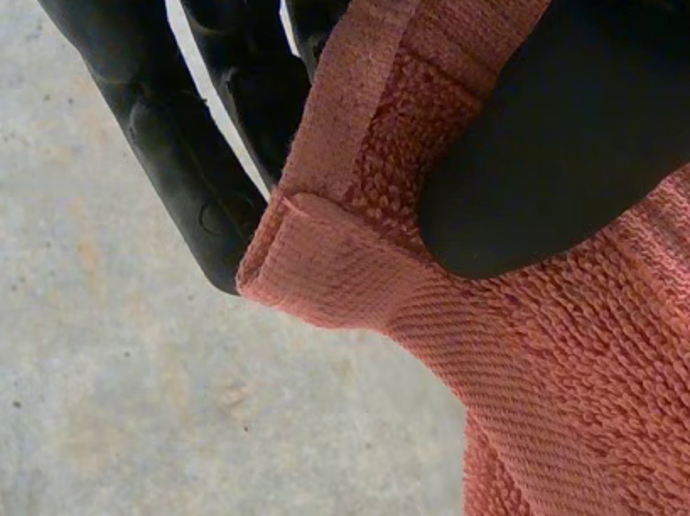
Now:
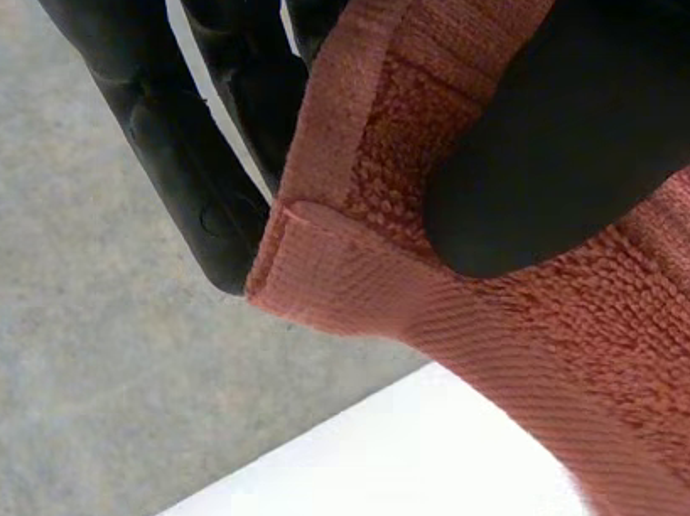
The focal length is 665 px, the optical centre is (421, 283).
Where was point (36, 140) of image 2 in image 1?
[173, 491]
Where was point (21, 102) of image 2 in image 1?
[169, 456]
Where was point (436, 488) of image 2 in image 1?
out of view
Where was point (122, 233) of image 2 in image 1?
out of view
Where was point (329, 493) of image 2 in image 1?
out of view
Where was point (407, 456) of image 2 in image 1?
out of view
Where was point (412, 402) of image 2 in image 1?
out of view
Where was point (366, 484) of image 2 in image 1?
out of view
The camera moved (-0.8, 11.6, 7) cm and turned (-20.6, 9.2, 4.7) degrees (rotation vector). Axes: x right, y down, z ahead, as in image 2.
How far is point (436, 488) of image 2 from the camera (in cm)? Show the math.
In image 1: out of view, so can't triangulate
Estimated depth ≈ 42.7 cm
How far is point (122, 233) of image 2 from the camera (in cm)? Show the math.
In image 1: out of view, so can't triangulate
Estimated depth ≈ 58.3 cm
